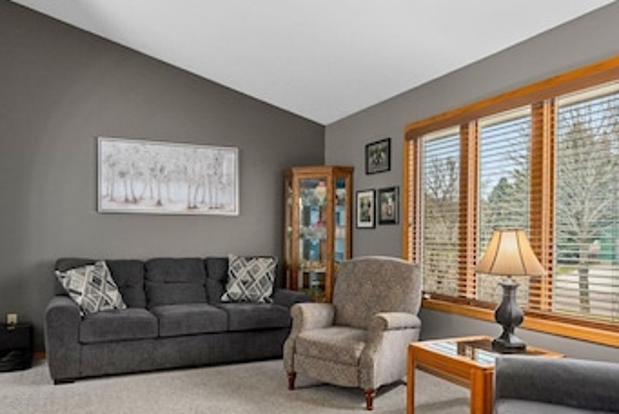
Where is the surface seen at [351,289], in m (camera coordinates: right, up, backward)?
(0.30, -0.65, -3.94)

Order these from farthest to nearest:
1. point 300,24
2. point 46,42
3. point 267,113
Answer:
point 267,113 → point 46,42 → point 300,24

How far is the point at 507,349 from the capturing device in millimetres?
2886

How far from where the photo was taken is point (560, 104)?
3.30 meters

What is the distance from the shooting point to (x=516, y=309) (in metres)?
2.95

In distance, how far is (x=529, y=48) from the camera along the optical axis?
3480 mm

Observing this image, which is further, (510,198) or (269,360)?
(269,360)

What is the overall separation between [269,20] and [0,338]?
3310 millimetres

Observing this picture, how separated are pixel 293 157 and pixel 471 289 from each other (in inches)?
98.6

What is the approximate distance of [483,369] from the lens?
2511 millimetres

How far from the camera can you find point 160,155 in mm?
4950

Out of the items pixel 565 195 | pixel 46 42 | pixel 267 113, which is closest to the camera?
pixel 565 195

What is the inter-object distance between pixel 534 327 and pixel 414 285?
2.61 feet

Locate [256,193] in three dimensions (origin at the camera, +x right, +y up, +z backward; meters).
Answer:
(-0.59, 0.13, -5.42)

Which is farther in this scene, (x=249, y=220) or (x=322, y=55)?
(x=249, y=220)

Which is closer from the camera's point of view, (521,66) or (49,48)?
(521,66)

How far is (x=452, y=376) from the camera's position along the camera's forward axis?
2.70 metres

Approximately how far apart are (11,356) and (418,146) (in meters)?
3.80

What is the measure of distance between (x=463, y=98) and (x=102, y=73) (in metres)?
3.23

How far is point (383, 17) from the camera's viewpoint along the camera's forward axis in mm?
3541

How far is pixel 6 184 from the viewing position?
430 centimetres

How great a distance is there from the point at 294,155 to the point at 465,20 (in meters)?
2.59

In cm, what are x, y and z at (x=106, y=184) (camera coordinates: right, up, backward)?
(-194, 21, -468)
